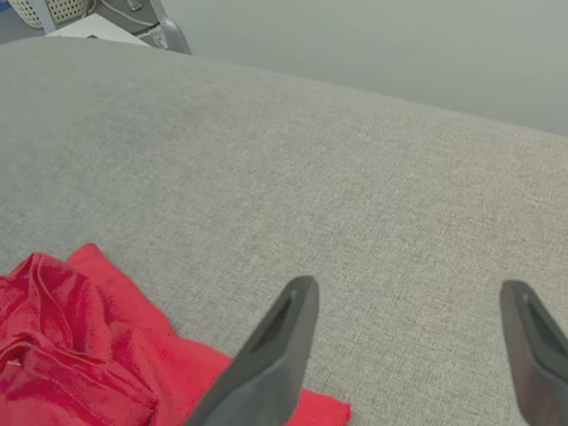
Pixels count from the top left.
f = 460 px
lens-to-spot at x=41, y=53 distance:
61 cm
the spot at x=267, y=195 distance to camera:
35 cm
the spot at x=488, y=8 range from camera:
49 cm
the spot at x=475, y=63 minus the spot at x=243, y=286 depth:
25 cm
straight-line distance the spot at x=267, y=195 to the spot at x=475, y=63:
36 cm
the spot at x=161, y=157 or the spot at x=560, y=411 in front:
the spot at x=560, y=411
